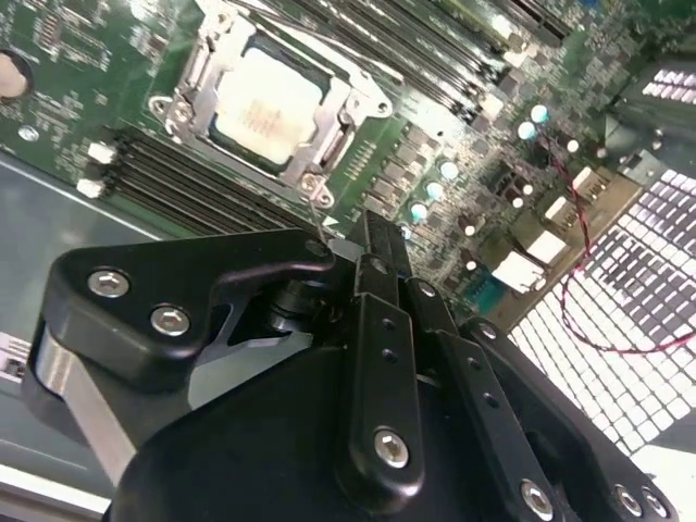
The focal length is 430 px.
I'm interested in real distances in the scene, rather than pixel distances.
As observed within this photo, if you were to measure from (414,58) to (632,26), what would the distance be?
0.10 metres

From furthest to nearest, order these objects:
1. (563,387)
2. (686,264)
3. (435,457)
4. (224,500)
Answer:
1. (563,387)
2. (686,264)
3. (435,457)
4. (224,500)

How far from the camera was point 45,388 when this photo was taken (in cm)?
7.5

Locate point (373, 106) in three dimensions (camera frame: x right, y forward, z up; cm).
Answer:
(1.3, 21.2, 7.5)

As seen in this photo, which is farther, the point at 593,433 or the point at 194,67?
the point at 194,67

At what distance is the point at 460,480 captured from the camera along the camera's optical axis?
70 mm

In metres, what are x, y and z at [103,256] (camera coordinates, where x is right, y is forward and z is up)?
(-0.043, 0.075, 0.000)

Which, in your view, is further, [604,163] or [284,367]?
[604,163]

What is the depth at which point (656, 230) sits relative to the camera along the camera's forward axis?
0.593 ft

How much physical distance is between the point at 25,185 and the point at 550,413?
254mm

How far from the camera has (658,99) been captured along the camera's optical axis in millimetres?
187

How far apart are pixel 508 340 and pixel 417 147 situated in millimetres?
132

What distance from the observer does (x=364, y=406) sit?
6.8 centimetres

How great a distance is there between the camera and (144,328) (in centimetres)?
6.6

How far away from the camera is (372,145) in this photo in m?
0.22

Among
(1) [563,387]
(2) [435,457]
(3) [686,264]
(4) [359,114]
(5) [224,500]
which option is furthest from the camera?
(4) [359,114]

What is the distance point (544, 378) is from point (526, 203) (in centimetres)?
15.2

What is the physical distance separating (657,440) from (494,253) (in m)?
0.11

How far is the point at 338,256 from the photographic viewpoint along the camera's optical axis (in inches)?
4.91

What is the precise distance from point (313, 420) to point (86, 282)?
0.04 m

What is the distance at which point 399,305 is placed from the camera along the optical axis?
0.399 feet

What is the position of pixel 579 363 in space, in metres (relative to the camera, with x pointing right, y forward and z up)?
(0.100, 0.184, -0.045)
